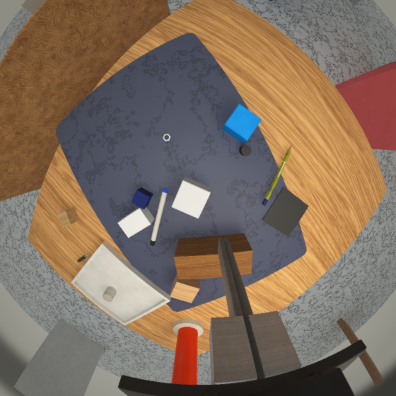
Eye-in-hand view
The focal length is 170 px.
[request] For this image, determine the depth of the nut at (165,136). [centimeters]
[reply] Looks like 30.1 centimeters.
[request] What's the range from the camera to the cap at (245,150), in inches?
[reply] Depth: 11.4 inches.
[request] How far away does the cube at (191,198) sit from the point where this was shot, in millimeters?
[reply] Estimated at 281 millimeters.
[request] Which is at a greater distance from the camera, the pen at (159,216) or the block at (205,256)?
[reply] The pen sits farther back.
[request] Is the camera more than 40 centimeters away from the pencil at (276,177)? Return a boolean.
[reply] false
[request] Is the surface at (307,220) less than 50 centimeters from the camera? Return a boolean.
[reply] true
